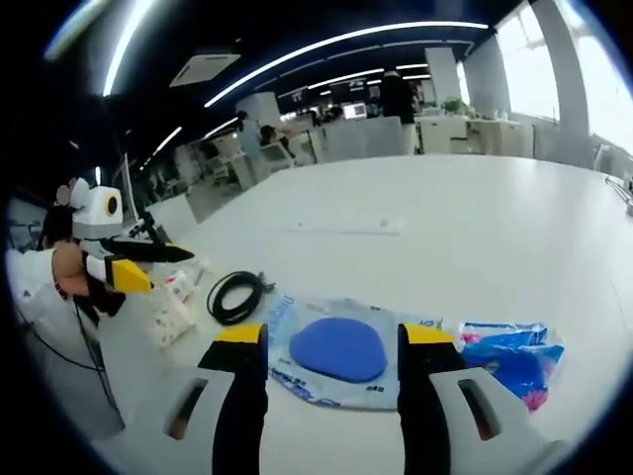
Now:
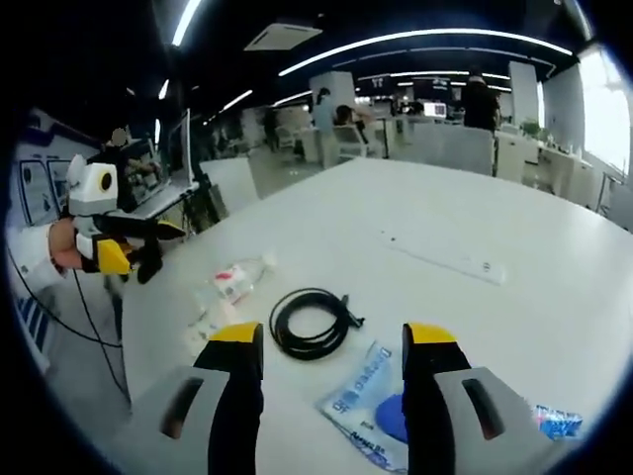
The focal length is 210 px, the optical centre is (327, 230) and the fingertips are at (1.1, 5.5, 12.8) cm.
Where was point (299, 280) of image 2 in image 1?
[226, 270]
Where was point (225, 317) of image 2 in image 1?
[178, 313]
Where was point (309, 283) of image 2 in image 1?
[233, 269]
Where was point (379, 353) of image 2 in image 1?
[283, 301]
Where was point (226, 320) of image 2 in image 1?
[180, 315]
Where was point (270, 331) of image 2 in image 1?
[209, 311]
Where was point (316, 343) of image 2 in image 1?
[241, 310]
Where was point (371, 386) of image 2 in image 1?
[281, 328]
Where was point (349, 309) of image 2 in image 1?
[264, 280]
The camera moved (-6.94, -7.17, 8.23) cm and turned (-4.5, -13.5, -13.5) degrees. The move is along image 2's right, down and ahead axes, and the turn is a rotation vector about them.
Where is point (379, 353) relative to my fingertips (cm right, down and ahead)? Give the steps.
In image 1: (283, 301)
Lens distortion: too large to triangulate
Estimated depth ~ 19.2 cm
Right of the camera ~ 5.5 cm
Down from the camera ~ 13.2 cm
From the fingertips = (right, down, depth) - fingertips = (5.5, 13.2, 19.2) - (1.1, 5.5, 12.8) = (4.4, 7.7, 6.4) cm
Between the fingers? no
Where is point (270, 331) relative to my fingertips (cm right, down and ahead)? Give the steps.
In image 1: (209, 311)
Lens distortion: significant, but it mostly cancels in the depth
Corrected for the turn = (209, 311) rotated by (4.5, 13.5, 13.5) degrees = (257, 265)
Disparity in y = 265 - 331 = -66 px
Pixels from centre = 265 - 230 = 35 px
Depth = (focal length * move down - pixels from centre * move ahead) / disparity = (210 * (-7.17) - 35 * 8.23) / (-66) = (-1505.7 - 288.05) / (-66) = -1793.75 / (-66) = 27.2 cm
Right of the camera ~ -8.3 cm
Down from the camera ~ 14.6 cm
From the fingertips = (right, down, depth) - fingertips = (-8.3, 14.6, 27.2) - (1.1, 5.5, 12.8) = (-9.4, 9.1, 14.4) cm
Between the fingers? no
